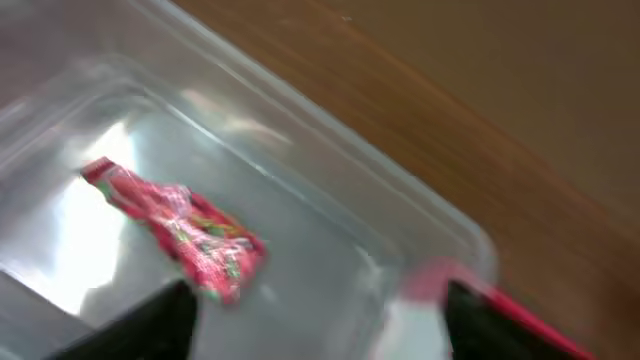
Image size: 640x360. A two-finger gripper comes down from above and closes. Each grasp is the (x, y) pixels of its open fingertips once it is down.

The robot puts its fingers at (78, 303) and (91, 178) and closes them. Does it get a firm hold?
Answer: No

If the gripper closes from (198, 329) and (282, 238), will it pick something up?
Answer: No

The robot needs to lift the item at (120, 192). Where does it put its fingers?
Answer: [[138, 250], [207, 184]]

